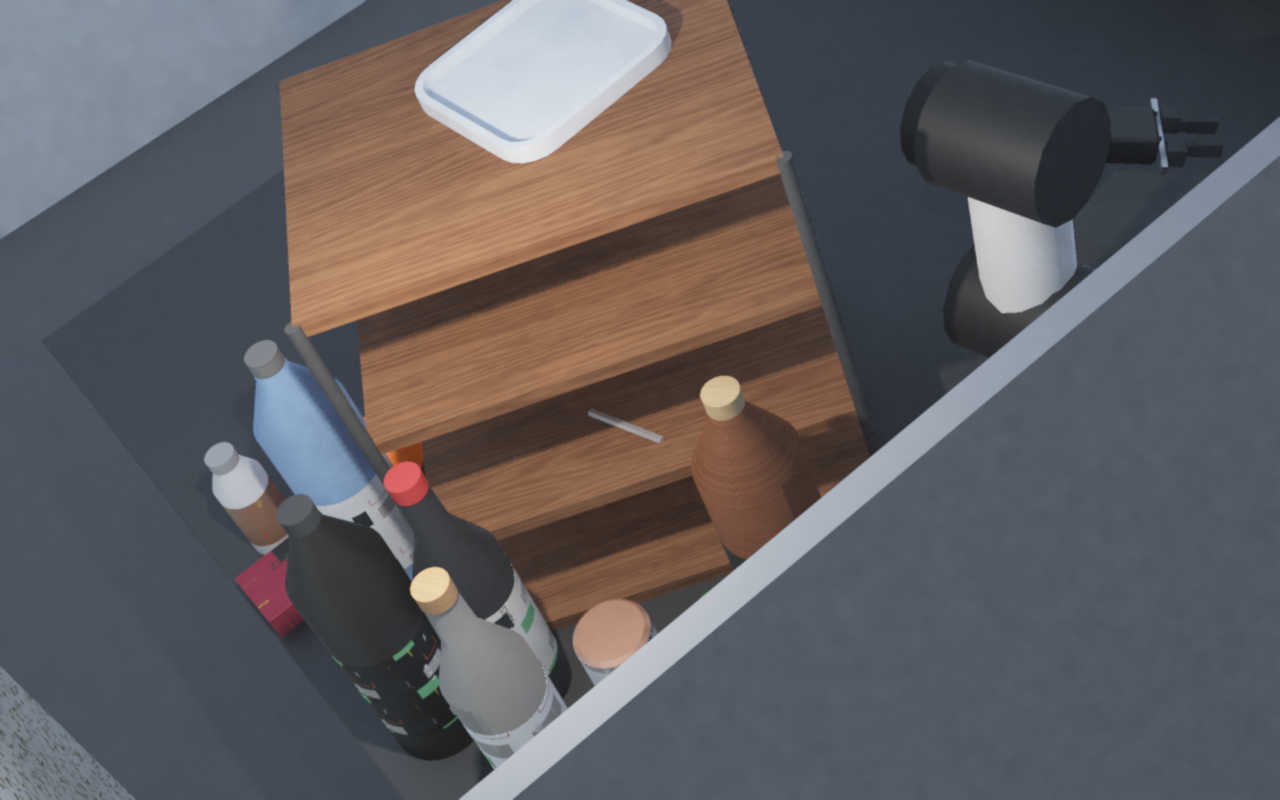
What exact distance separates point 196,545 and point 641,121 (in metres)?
1.814

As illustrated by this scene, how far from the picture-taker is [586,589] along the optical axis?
5.385ft

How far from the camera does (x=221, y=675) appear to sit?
2.770m

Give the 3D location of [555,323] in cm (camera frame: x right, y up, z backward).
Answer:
(-6.8, 6.2, -146.1)

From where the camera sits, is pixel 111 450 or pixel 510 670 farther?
pixel 111 450

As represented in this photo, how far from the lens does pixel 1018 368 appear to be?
3.107ft

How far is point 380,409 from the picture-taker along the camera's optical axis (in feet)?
4.775

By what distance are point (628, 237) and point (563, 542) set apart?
0.330 meters

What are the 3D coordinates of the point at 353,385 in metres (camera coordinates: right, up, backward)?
(-0.305, 0.015, -1.929)

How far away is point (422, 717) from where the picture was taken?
1.535m

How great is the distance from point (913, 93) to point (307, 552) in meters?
0.708

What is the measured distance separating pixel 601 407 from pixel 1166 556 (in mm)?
579

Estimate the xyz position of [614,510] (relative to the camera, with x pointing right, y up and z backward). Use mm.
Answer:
(-24, -103, -1692)

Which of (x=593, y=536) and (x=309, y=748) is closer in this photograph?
(x=593, y=536)

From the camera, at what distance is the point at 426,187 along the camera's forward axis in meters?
1.392

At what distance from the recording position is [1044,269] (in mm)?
1456

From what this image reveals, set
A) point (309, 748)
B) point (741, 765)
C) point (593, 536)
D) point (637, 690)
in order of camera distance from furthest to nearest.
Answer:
point (309, 748), point (593, 536), point (741, 765), point (637, 690)

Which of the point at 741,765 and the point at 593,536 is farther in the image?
the point at 593,536

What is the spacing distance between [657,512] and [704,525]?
51 mm

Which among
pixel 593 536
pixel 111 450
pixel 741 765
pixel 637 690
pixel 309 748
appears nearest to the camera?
pixel 637 690

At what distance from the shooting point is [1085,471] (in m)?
1.034

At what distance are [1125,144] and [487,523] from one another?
0.677 metres

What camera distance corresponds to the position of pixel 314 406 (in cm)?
154.4
